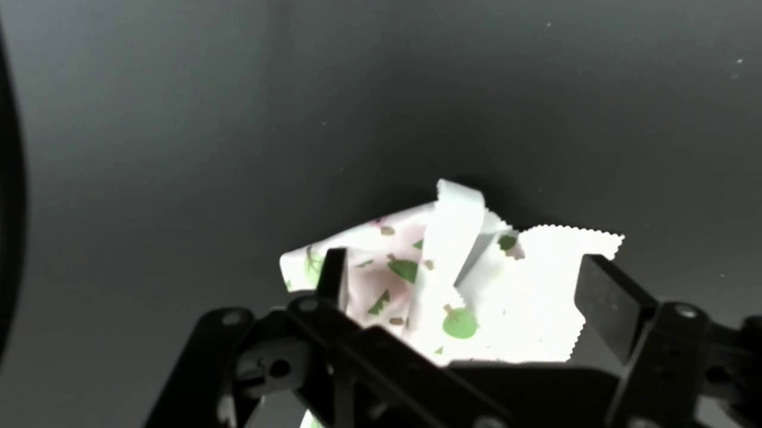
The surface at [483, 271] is 1.5 centimeters above the table.
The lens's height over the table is 15.8 centimeters.
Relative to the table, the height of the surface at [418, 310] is 2.2 centimeters.
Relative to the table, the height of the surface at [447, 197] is 1.7 centimeters.
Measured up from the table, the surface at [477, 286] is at 1.8 centimeters.
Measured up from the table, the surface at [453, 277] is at 2.1 centimeters.
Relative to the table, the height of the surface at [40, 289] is 0.0 centimeters.
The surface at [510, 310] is 1.5 centimeters above the table.
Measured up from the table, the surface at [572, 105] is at 0.0 centimeters.
